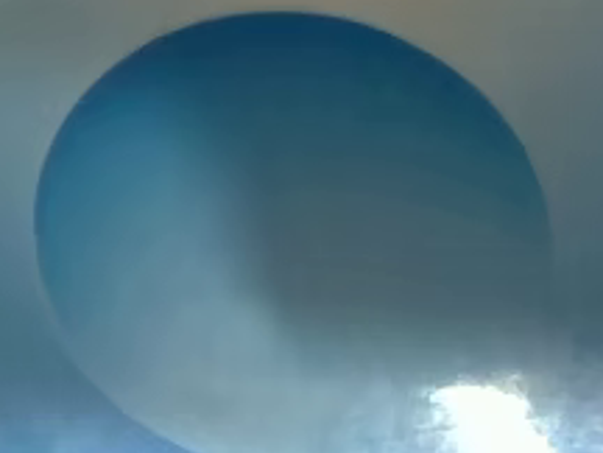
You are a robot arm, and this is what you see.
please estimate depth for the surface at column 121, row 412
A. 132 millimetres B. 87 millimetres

B. 87 millimetres

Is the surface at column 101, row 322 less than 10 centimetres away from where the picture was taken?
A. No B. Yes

B. Yes

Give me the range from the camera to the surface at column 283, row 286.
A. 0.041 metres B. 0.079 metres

B. 0.079 metres

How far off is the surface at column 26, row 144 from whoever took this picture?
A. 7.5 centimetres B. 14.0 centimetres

A. 7.5 centimetres

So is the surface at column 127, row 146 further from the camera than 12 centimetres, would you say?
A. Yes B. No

B. No

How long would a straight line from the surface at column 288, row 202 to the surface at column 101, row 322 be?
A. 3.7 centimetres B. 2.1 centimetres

B. 2.1 centimetres

